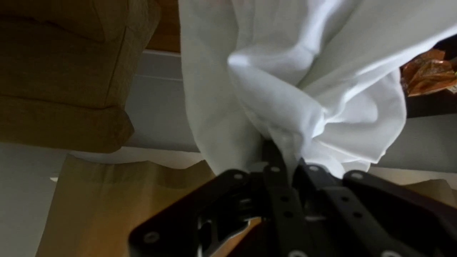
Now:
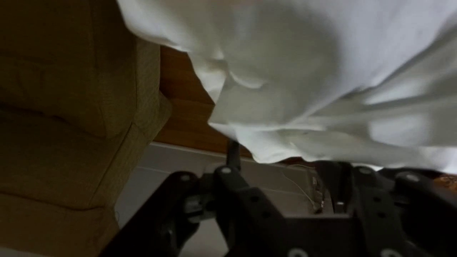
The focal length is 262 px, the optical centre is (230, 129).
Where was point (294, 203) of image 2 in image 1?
hidden
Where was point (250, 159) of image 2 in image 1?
hidden
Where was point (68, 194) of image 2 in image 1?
[83, 96]
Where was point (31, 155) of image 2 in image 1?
[38, 62]
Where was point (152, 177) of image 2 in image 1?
[150, 83]
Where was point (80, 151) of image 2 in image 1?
[83, 56]
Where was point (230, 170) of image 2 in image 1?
on the gripper
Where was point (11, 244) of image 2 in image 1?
[43, 142]
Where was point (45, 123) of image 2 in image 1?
[41, 29]
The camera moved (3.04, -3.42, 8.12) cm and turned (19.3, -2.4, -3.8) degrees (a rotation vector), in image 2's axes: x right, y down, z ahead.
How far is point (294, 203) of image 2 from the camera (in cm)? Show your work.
Same point in image 1: hidden, so can't triangulate
Depth by eye: about 126.2 cm
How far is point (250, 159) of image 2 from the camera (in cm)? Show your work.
Same point in image 1: hidden, so can't triangulate
Depth by eye: about 142.9 cm
